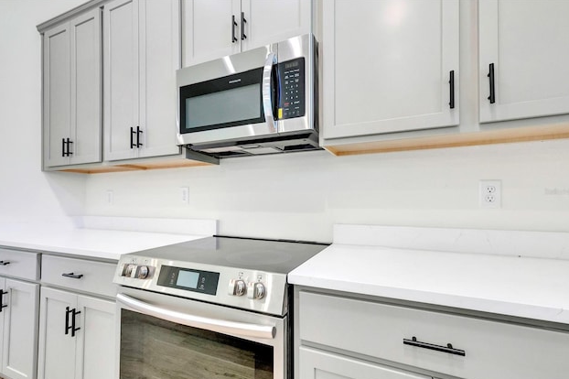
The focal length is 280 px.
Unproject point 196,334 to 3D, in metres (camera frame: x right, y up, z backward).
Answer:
(-0.34, -0.55, -1.07)

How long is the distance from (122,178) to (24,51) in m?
1.29

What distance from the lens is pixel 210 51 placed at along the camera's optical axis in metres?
1.47

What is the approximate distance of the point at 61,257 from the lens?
145 centimetres

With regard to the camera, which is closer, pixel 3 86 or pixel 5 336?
pixel 5 336

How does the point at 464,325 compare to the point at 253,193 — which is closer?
the point at 464,325

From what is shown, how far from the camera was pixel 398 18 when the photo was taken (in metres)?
1.10

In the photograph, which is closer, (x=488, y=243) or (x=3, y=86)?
(x=488, y=243)

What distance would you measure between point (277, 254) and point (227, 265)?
26 centimetres

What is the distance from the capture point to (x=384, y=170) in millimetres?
1412

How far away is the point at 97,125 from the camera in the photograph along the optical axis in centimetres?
185

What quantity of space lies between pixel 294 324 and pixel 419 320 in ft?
1.27

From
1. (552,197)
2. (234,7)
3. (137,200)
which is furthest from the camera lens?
(137,200)

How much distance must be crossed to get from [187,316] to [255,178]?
2.89 ft

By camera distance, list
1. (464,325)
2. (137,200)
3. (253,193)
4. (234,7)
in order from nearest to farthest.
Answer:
(464,325)
(234,7)
(253,193)
(137,200)

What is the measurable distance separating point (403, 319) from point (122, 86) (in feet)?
6.37

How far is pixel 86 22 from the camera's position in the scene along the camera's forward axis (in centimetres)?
190

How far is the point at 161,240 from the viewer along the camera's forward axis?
1.67 m

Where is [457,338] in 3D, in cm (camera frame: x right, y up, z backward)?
(46, -40, -75)

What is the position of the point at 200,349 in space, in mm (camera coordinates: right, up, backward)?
(-319, -608, -1068)

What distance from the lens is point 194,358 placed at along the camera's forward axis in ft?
3.56

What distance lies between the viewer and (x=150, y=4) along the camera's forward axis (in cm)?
166

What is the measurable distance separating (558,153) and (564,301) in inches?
28.7
